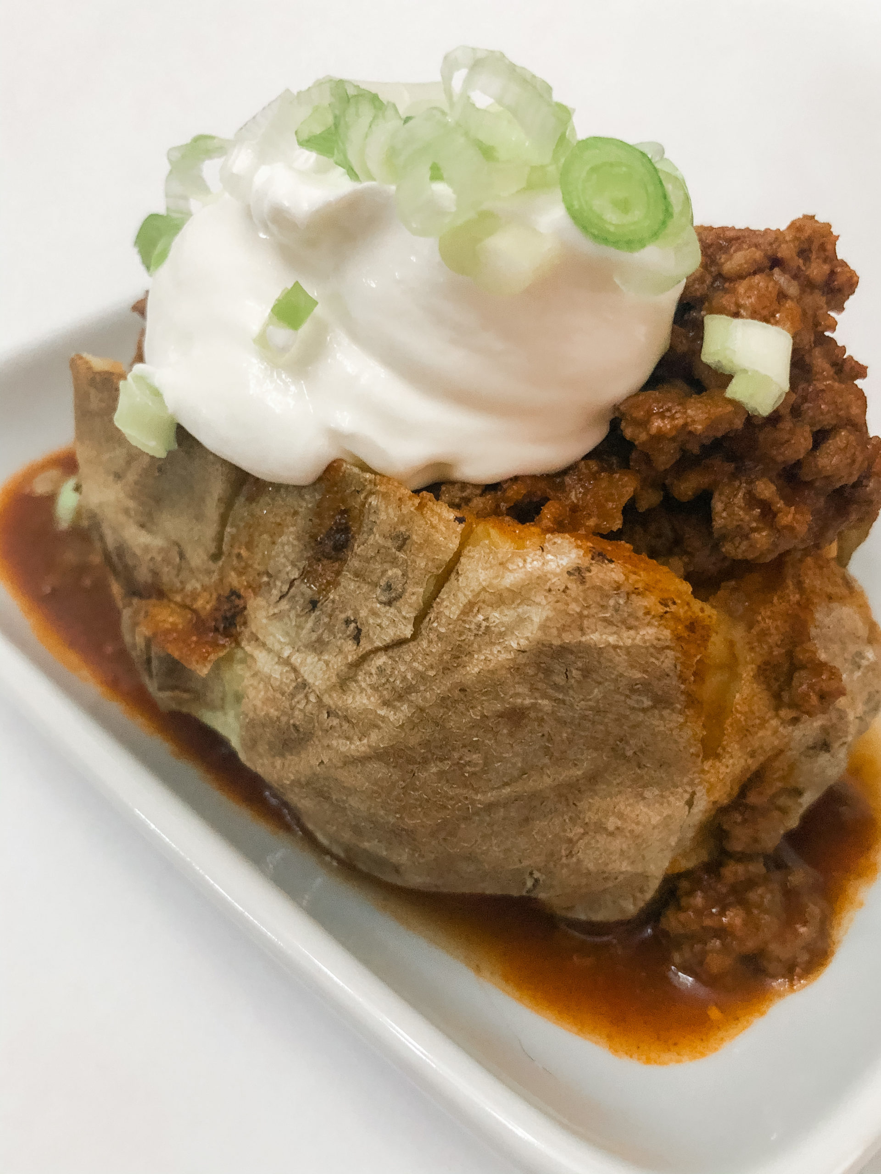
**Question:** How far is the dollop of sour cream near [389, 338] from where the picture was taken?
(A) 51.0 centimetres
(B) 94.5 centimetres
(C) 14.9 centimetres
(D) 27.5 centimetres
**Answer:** C

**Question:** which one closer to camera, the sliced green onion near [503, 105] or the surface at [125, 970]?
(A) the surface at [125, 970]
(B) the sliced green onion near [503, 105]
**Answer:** B

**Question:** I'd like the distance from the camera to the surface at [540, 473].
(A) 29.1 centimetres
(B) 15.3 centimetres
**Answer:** B

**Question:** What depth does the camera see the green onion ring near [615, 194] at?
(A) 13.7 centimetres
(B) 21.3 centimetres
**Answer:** A

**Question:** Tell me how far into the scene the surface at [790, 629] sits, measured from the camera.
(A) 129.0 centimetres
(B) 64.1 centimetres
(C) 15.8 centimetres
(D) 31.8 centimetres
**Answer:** C

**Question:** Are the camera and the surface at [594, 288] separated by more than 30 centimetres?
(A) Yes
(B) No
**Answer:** B

